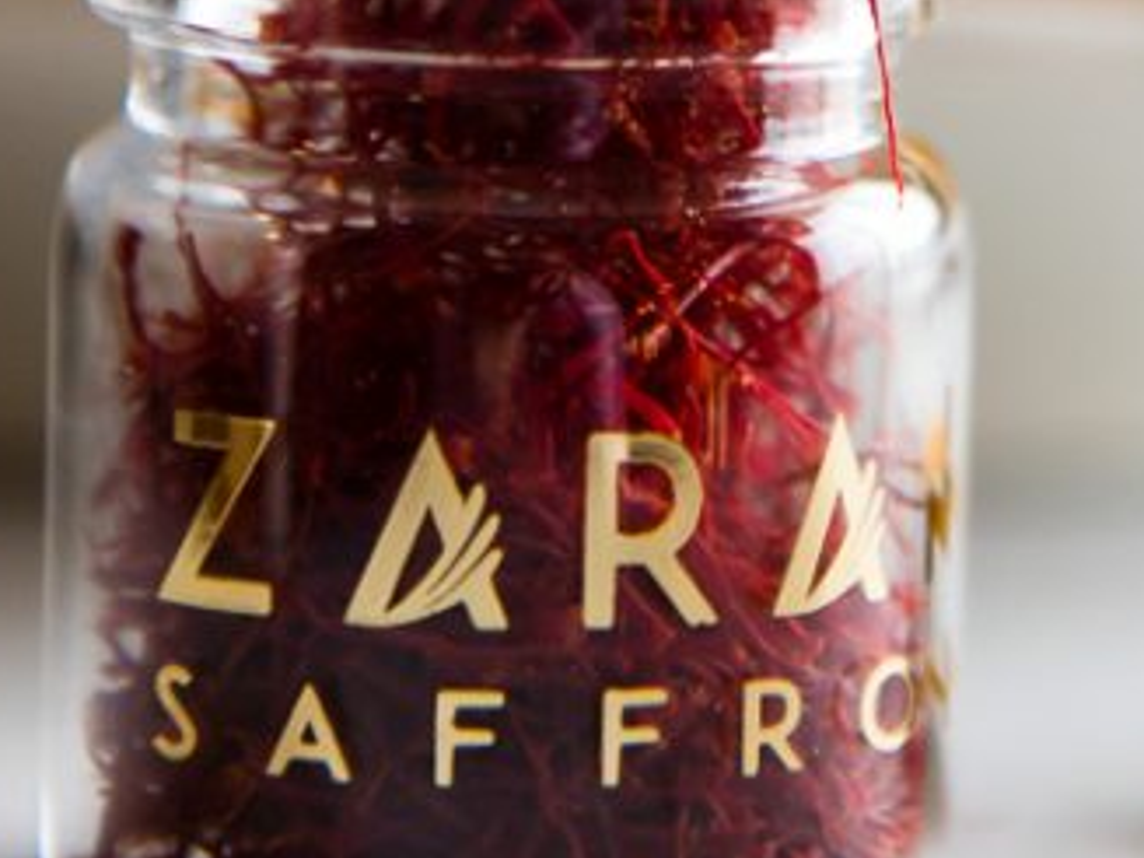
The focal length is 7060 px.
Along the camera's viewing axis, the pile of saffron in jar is 288mm out.
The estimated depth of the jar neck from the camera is 292mm.
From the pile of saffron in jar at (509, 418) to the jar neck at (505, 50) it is 15mm.
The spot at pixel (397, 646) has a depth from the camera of 287mm.
